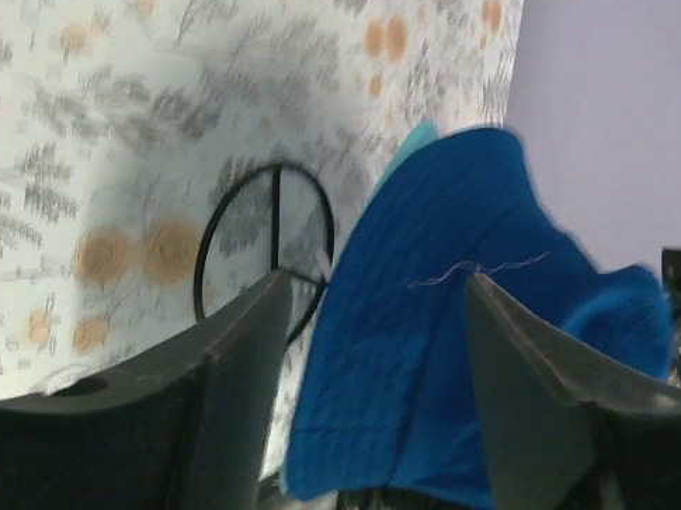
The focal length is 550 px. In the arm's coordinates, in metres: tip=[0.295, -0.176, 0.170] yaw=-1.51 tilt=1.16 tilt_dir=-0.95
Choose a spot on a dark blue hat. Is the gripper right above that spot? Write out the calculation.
Dark blue hat: pixel (386, 416)
Where the gripper would land: (7, 189)
Gap right in the image: about 0.050 m
Gap up in the image: about -0.093 m
Image right, in the arm's axes = (cos(yaw), sin(yaw)) = (cos(-1.51), sin(-1.51)) = (0.061, -0.998)
Image up, in the arm's axes = (-sin(yaw), cos(yaw)) = (0.998, 0.061)
Move = gap right * image right + gap up * image up = 0.050 * (0.061, -0.998) + (-0.093) * (0.998, 0.061) = (-0.090, -0.056) m
Goal = tip + move = (0.295, -0.176) + (-0.090, -0.056) = (0.205, -0.232) m
Distance to move = sqrt((-0.090)^2 + (-0.056)^2) = 0.106 m
Lined up (within 0.02 m)? 0.106 >= 0.02, so no
